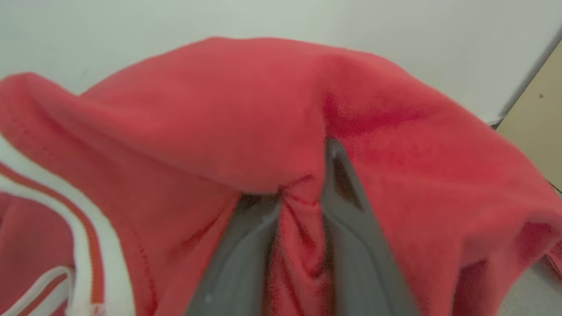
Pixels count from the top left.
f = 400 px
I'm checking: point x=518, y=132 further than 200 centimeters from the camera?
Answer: No.
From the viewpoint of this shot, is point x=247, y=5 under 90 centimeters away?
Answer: Yes.
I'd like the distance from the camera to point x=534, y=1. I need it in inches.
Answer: Roughly 38.1 inches from the viewpoint.
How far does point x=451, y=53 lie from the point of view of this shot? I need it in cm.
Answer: Depth: 89.8 centimeters.
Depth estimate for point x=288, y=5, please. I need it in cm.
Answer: Maybe 57.2 centimeters.
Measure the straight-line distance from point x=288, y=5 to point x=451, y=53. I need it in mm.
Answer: Straight line: 509 millimeters.
